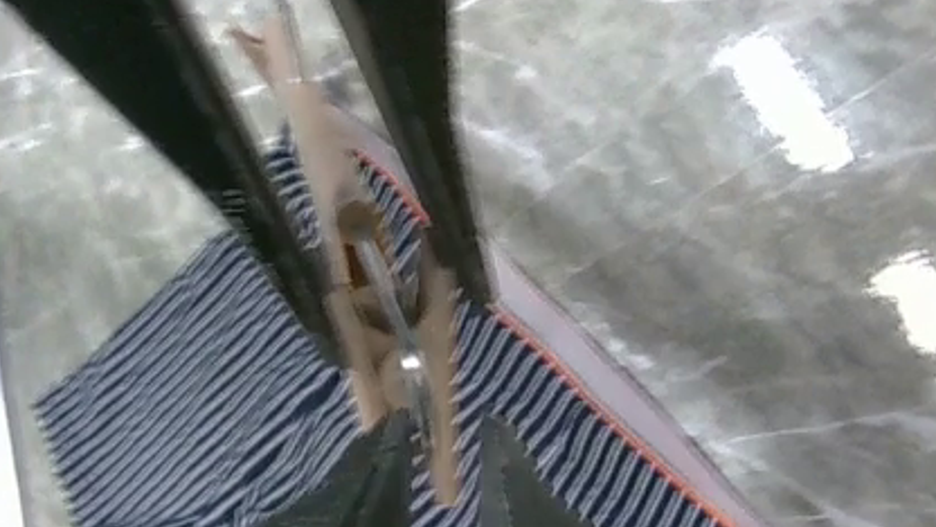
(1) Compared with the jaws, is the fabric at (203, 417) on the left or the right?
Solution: Left.
